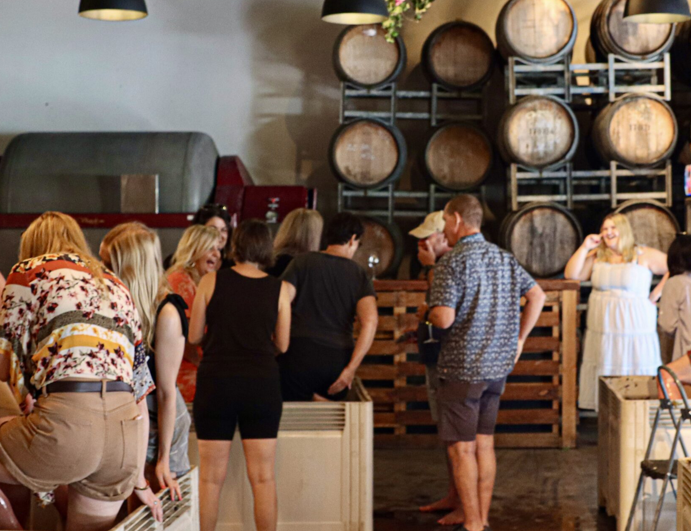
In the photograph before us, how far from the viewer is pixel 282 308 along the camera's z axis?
470 cm

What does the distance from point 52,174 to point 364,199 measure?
249cm

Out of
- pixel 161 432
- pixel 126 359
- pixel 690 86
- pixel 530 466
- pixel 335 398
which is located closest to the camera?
pixel 126 359

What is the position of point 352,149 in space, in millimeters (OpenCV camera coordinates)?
(56, -881, 7915)

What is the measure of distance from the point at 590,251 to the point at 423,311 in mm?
2463

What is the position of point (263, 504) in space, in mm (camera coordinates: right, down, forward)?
(-365, 1066, 4640)

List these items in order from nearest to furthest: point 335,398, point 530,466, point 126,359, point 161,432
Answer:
point 126,359 < point 161,432 < point 335,398 < point 530,466

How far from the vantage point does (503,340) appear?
5008mm

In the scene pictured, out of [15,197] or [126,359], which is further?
[15,197]

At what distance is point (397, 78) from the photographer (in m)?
8.53

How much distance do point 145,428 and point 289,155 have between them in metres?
5.76

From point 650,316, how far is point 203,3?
178 inches

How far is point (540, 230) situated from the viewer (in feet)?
25.4

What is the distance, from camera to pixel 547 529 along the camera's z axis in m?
5.39

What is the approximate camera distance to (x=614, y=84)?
25.7 ft

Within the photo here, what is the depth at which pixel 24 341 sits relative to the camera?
2931mm

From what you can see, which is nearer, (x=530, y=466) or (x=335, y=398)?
(x=335, y=398)

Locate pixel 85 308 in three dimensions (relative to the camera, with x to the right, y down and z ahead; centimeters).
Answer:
(-72, 12, 289)

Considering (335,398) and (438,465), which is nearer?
(335,398)

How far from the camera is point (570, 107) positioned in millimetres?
8095

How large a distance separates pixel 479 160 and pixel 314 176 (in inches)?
59.1

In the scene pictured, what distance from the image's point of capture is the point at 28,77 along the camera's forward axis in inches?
350

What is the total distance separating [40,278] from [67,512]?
70cm
